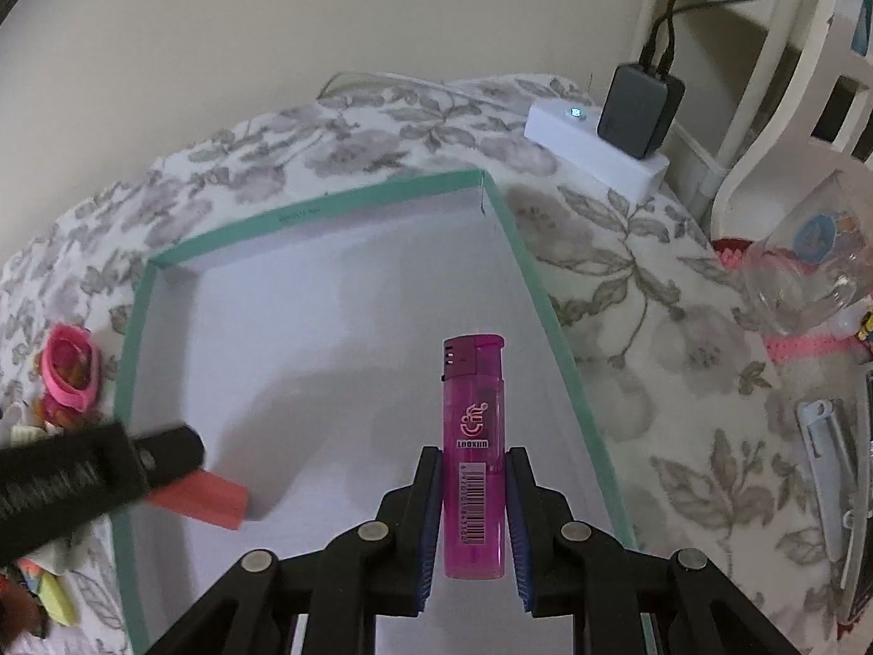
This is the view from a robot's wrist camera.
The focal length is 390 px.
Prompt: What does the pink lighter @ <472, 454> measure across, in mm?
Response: I'd put it at 18 mm.

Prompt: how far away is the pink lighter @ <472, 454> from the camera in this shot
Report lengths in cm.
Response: It's 11.1 cm away.

